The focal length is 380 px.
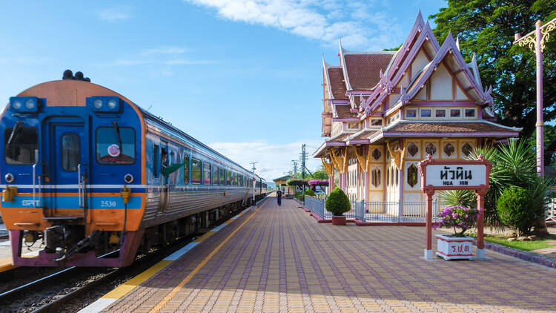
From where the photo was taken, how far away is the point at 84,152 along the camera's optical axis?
21.9 ft

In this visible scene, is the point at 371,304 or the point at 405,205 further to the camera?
the point at 405,205

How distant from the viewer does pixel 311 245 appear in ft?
33.2

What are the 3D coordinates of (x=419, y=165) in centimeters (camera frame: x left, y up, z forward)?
(-329, -20, 873)

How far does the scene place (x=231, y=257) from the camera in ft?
27.6

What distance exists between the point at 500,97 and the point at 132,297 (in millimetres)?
28781

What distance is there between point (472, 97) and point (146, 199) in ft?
54.0

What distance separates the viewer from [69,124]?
6.75m

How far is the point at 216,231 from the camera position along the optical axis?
42.8ft

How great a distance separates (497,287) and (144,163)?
6306mm

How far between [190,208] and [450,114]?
535 inches

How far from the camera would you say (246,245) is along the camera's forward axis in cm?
1015

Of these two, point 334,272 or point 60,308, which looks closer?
point 60,308

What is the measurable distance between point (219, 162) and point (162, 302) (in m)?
10.8

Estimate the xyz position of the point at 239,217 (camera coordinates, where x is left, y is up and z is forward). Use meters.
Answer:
(1.98, -3.18, 19.48)

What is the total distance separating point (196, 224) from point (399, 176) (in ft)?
32.0

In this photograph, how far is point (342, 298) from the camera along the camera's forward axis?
5.46m

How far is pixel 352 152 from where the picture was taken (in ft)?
78.6

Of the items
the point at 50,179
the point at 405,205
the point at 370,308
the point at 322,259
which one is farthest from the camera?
the point at 405,205

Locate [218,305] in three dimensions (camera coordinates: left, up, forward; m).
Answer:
(0.82, -2.04, 5.13)

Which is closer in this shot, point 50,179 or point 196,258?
point 50,179

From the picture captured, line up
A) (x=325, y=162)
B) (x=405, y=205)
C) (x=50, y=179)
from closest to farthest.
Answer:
(x=50, y=179) < (x=405, y=205) < (x=325, y=162)

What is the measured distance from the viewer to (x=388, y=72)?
21.2 meters
